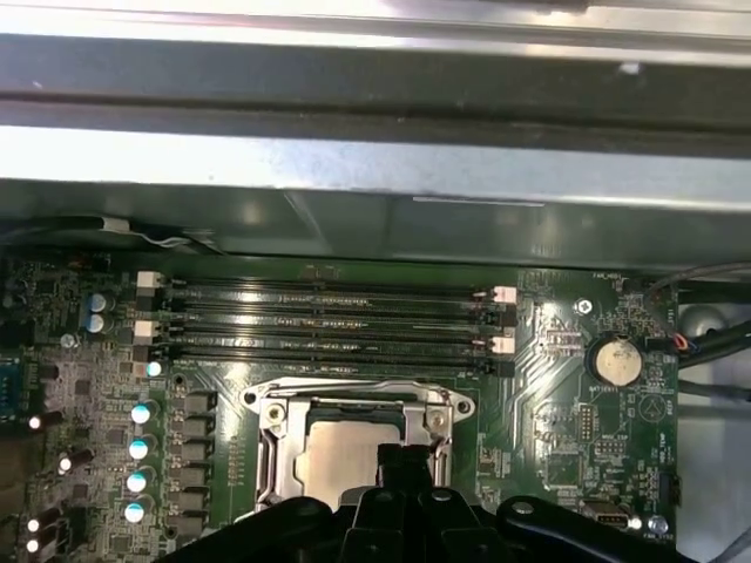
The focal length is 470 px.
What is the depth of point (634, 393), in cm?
20.6
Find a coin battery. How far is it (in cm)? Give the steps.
Pixel: (614, 363)
Edges: (608, 384), (620, 335)
Size in pixels = √((620 - 608)² + (384 - 335)²) = 50 px
True size ≈ 2.2 cm
Depth = focal length · true size / size in pixels = 470 · 2.2 / 50 = 20.7 cm
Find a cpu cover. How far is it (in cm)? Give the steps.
Pixel: (353, 404)
Edges: (258, 443), (453, 434)
Size in pixels = √((453 - 258)² + (443 - 434)²) = 195 px
True size ≈ 8.3 cm
Depth = focal length · true size / size in pixels = 470 · 8.3 / 195 = 20.0 cm
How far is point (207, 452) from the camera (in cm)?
20.0
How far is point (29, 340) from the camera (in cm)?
20.3
